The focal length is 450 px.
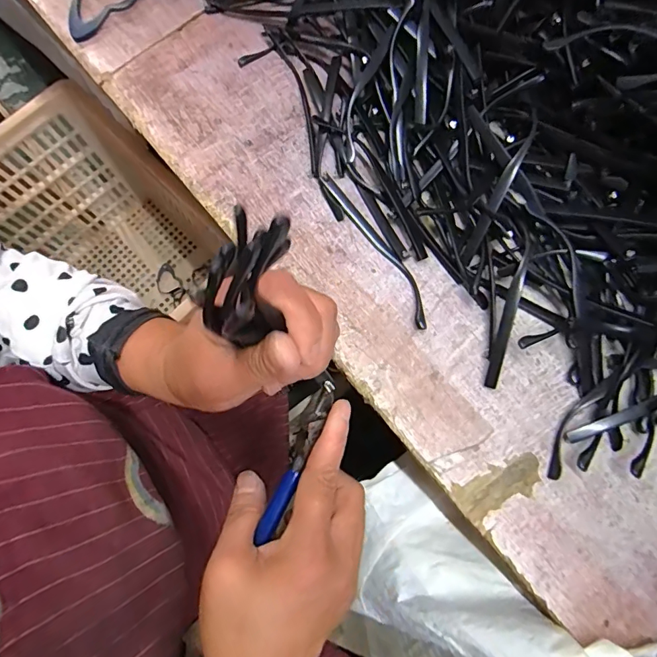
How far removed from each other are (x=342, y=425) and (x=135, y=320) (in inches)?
5.40

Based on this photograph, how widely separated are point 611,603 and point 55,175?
1050mm

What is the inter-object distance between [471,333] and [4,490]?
28.2 cm

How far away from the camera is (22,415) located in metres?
0.219

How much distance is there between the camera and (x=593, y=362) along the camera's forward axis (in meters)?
0.322

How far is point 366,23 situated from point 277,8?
0.300 ft

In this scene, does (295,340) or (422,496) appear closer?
(295,340)

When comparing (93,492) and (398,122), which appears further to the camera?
(398,122)

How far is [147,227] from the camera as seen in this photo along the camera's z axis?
1.161 meters

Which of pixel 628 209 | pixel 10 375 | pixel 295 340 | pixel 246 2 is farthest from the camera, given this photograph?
pixel 246 2

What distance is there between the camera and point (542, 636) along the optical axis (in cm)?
28.8

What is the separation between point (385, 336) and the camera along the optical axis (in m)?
0.326

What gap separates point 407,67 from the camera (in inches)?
12.87

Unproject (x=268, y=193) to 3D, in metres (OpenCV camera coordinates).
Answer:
(-0.048, -0.107, 0.345)

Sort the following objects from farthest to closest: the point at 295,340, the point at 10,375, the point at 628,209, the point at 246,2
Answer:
the point at 246,2 → the point at 628,209 → the point at 10,375 → the point at 295,340

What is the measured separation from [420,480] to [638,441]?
0.166m

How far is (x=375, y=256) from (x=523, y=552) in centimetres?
22.0

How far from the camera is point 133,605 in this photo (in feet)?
0.797

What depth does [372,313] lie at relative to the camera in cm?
33.0

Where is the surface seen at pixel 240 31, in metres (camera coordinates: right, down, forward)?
(-0.078, -0.262, 0.376)

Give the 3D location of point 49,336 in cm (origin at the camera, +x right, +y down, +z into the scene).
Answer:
(-16.1, 0.4, 25.8)

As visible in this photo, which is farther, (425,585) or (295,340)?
(425,585)

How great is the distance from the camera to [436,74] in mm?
332
